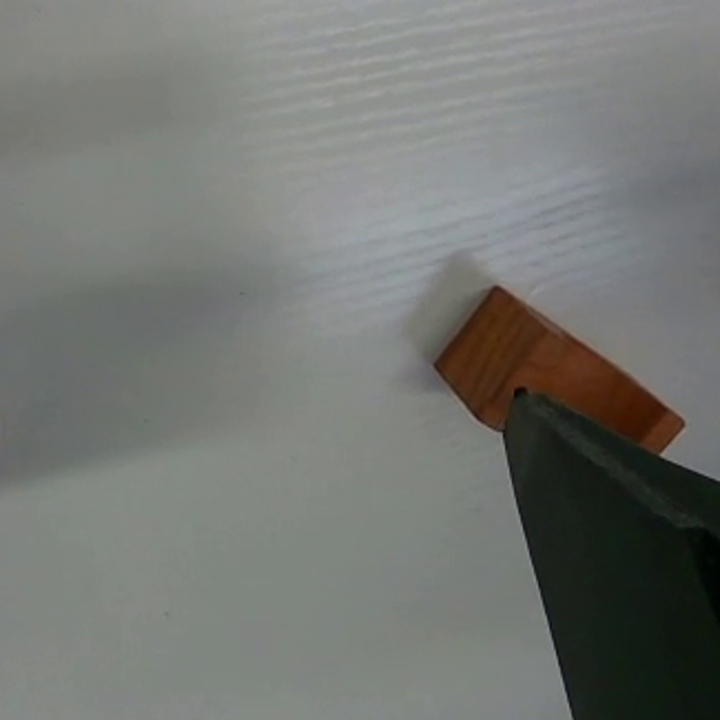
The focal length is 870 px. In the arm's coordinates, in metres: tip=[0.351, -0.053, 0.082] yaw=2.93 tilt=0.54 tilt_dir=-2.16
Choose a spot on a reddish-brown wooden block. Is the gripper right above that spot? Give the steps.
Reddish-brown wooden block: pixel (508, 346)
Going straight down, the gripper lands at: (191, 273)
Offset right in the picture ≈ 0.079 m
Offset up in the picture ≈ -0.021 m
Picture right, in the arm's axes = (cos(yaw), sin(yaw)) = (cos(2.93), sin(2.93)) = (-0.978, 0.210)
Picture up, in the arm's axes = (-sin(yaw), cos(yaw)) = (-0.210, -0.978)
Move = offset right · picture right + offset up · picture up = 0.079 · (-0.978, 0.210) + (-0.021) · (-0.210, -0.978) = (-0.073, 0.037) m
New position = tip + move = (0.351, -0.053) + (-0.073, 0.037) = (0.278, -0.016) m
Length of the move = √((-0.073)² + 0.037²) = 0.082 m
Lined up (within 0.02 m)? 0.082 ≥ 0.02, so no
